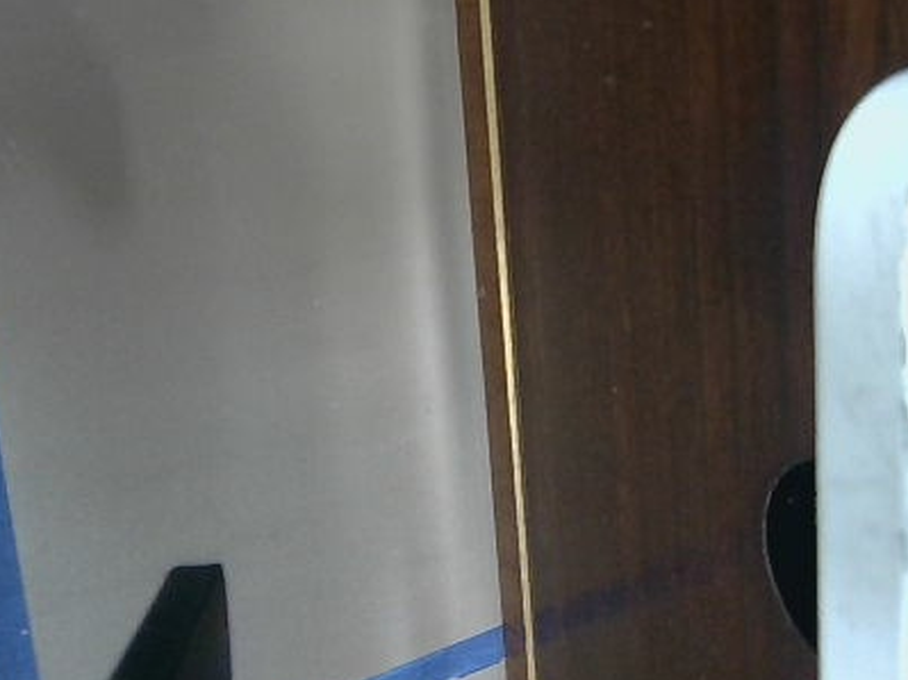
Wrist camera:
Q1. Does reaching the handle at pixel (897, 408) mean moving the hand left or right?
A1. Right

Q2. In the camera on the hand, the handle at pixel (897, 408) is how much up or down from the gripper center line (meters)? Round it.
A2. Up 0.04 m

